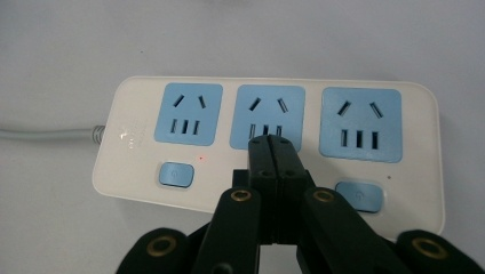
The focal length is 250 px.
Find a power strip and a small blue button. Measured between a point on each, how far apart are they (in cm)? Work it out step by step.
Power strip: at (359, 126), depth ≈ 11.1 cm
Small blue button: at (175, 176), depth ≈ 12.2 cm
Difference in the image plane ≈ 8.9 cm
Depth difference = 12.2 - 11.1 = 1.1 cm
Straight-line distance = √(difference in the image plane² + depth difference²) = √(8.9² + 1.1²) = 9.0 cm
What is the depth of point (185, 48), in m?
0.180
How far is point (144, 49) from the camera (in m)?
0.188
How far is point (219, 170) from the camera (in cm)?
11.9
